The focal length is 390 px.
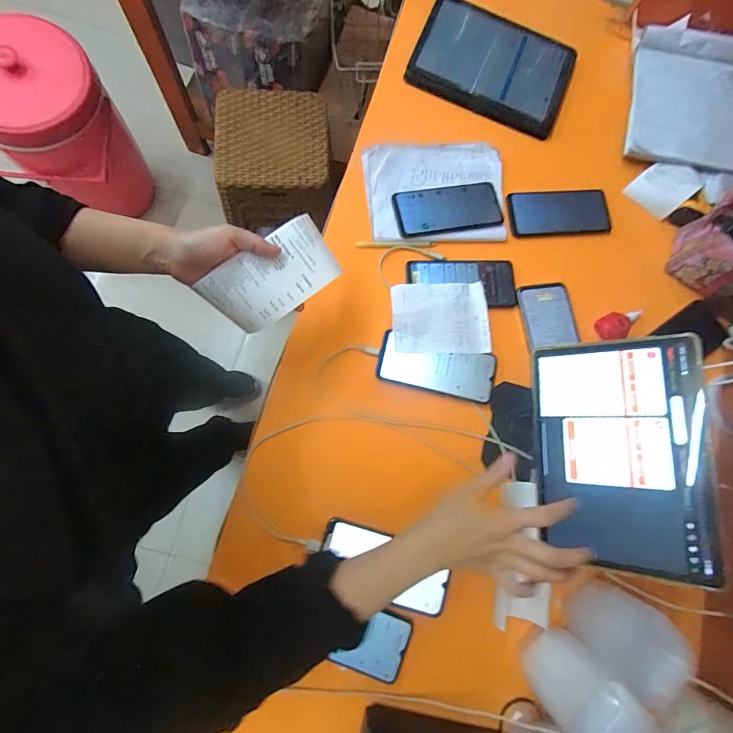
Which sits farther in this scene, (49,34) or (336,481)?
(49,34)

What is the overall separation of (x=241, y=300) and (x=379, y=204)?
0.29 m

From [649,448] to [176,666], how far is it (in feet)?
1.66

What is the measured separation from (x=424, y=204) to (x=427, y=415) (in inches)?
12.53

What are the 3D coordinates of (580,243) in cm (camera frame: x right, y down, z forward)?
(34.5, -19.8, 62.8)

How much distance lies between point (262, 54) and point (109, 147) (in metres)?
0.50

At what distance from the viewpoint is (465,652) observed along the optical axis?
0.48 m

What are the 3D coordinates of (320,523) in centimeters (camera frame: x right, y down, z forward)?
(-5.9, 20.1, 49.8)

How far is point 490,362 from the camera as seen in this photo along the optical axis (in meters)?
0.56

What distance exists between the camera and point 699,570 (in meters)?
0.38

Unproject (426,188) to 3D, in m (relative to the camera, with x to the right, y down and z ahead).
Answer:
(0.092, -0.275, 0.600)

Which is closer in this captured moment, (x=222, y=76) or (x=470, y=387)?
(x=470, y=387)

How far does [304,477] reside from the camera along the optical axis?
0.51 meters

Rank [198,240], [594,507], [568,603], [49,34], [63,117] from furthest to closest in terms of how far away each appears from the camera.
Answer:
[63,117] > [49,34] > [568,603] > [594,507] > [198,240]

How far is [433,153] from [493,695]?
736 mm

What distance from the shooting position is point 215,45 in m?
1.03

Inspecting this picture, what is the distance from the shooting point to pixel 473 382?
55.0 cm

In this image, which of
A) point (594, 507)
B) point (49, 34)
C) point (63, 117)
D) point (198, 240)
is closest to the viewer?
point (198, 240)

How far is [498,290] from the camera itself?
590 millimetres

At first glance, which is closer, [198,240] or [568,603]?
[198,240]

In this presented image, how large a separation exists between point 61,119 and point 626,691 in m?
1.59

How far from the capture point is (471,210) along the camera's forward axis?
602mm

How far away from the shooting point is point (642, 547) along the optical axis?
0.41 m
